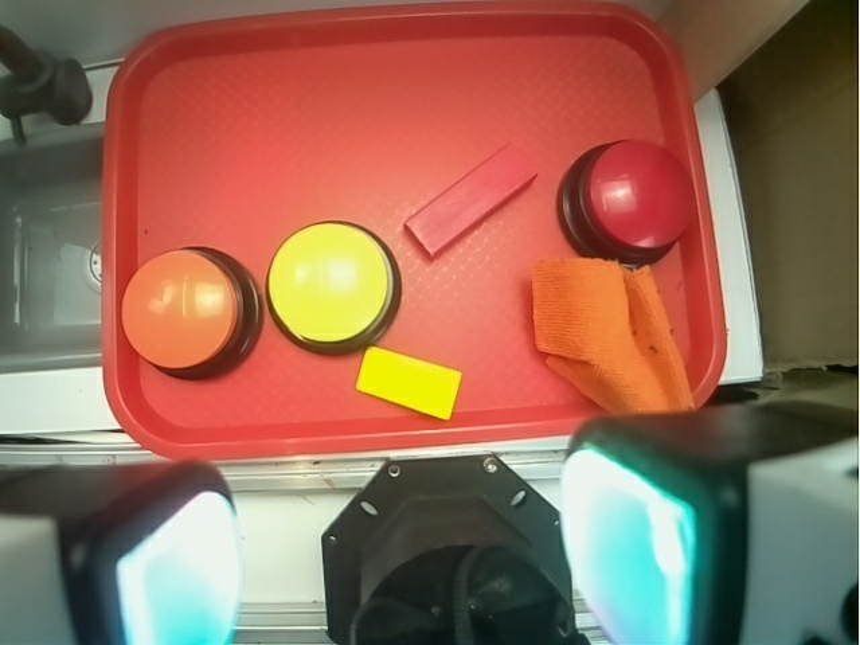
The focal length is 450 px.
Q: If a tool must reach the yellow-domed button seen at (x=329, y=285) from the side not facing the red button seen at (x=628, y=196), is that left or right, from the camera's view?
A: left
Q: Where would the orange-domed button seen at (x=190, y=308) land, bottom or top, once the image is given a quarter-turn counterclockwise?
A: bottom
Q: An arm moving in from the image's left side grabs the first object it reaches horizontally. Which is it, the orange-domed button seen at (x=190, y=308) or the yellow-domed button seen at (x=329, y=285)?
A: the orange-domed button
